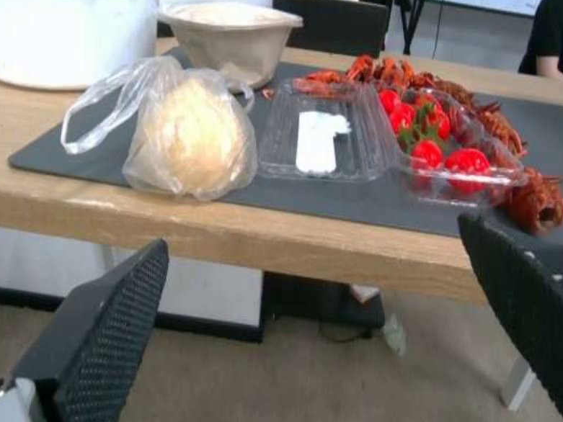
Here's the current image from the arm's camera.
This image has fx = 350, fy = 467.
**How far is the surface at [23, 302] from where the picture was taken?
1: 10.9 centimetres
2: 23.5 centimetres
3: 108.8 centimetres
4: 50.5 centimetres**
3

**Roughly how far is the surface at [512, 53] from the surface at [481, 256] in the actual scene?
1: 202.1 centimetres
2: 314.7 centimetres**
2

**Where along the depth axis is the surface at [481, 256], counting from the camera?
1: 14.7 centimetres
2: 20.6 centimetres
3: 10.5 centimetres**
3

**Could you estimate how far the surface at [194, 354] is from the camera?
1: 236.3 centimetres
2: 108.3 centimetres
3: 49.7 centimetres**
2

